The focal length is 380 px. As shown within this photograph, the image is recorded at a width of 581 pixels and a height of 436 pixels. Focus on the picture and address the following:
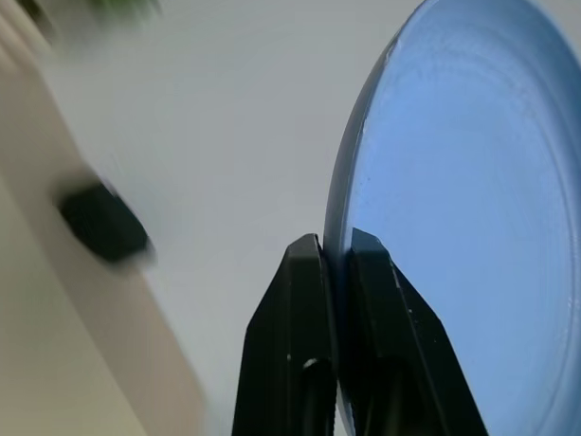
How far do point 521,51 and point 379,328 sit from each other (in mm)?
153

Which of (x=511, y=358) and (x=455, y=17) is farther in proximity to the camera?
(x=511, y=358)

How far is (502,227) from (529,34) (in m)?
0.082

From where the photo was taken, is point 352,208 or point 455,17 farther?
point 455,17

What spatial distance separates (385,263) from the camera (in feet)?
0.249

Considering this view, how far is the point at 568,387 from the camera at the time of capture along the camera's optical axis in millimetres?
172

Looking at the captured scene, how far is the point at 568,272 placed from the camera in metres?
0.186

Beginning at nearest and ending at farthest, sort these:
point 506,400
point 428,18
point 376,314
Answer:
1. point 376,314
2. point 428,18
3. point 506,400

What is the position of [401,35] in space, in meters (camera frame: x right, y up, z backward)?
(0.030, 0.050, -0.102)

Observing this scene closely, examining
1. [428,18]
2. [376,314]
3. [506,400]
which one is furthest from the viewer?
[506,400]

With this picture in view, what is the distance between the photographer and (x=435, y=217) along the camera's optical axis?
136mm

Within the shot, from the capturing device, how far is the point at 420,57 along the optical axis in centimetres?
12.5

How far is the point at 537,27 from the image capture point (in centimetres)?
15.8

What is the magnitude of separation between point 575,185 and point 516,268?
0.217 ft

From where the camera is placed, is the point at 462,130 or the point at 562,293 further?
the point at 562,293

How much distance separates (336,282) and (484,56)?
0.120 meters

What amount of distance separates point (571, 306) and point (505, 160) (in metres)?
0.088

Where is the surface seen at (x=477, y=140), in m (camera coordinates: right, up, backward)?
(0.075, 0.031, -0.149)

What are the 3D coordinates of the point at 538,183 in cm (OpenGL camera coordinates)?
(11.7, 1.6, -17.5)

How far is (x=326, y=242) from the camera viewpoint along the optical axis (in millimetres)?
84

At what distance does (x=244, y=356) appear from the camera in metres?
0.063

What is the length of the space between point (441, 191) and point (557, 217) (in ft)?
0.292

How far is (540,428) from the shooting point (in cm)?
15.7
